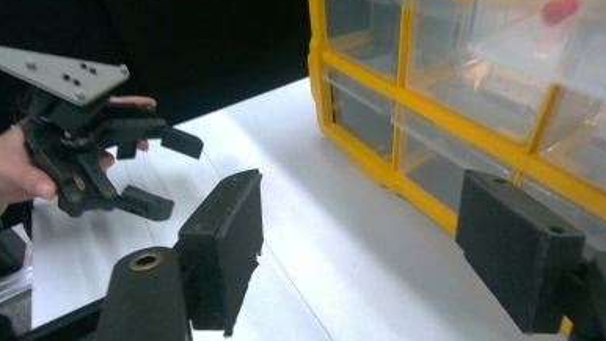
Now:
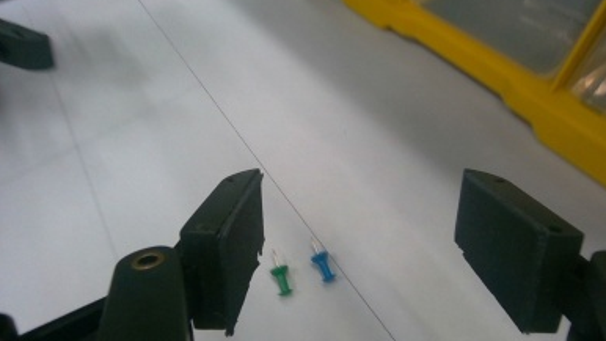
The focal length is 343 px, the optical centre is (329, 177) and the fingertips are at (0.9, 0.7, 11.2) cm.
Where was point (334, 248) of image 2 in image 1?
out of view
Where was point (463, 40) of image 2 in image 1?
[435, 204]
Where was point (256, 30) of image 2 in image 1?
[292, 182]
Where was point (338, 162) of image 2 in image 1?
[351, 287]
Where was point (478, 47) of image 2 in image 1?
[445, 210]
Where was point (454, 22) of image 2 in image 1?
[428, 191]
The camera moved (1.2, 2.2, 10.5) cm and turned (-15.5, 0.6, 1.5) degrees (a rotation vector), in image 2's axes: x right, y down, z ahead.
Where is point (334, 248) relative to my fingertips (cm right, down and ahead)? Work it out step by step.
Match in image 1: out of view, so can't triangulate
Depth ≈ 17.5 cm
Right of the camera = (x - centre x) · depth / focal length = (334 - 329) · 17.5 / 343 = 0.3 cm
Down from the camera = (y - centre y) · depth / focal length = (248 - 177) · 17.5 / 343 = 3.6 cm
From the fingertips = (right, down, depth) - fingertips = (0.3, 3.6, 17.5) - (0.9, 0.7, 11.2) = (-0.6, 2.9, 6.3) cm
Between the fingers? no
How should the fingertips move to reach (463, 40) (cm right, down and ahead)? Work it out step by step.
Match in image 1: (435, 204)
Lens distortion: small
Without the rotation = (435, 204) rotated by (15.5, -0.6, -1.5) degrees = (432, 108)
Shift in y = 108 - 40 = 68 px
Pixels from centre = 108 - 177 = -69 px
Depth = (focal length · move down - pixels from centre · move ahead) / shift = (343 · 2.2 - (-69) · 10.5) / 68 = (754.6 - (-724.5)) / 68 = 1479.1 / 68 = 21.8 cm
Right of the camera ≈ 8.7 cm
Down from the camera ≈ -8.8 cm
From the fingertips = (right, down, depth) - fingertips = (8.7, -8.8, 21.8) - (0.9, 0.7, 11.2) = (7.8, -9.5, 10.6) cm
Between the fingers? no
